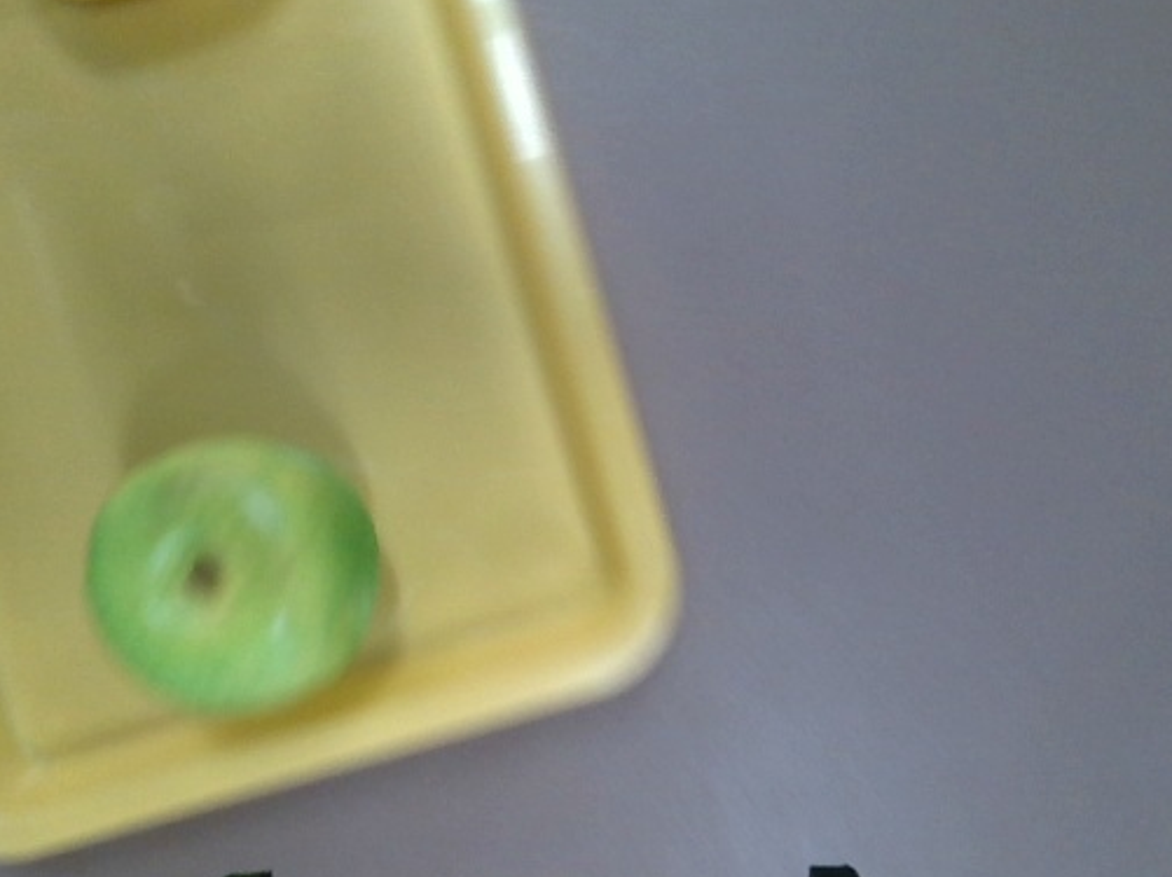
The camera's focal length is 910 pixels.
The photo places the apple at (x=230, y=550) at a depth of 23.9cm.
The tray at (x=157, y=218) and the apple at (x=230, y=550) sit about 14.3cm from each other.
From the image, the width of the apple at (x=230, y=550) is estimated at 7.6cm.
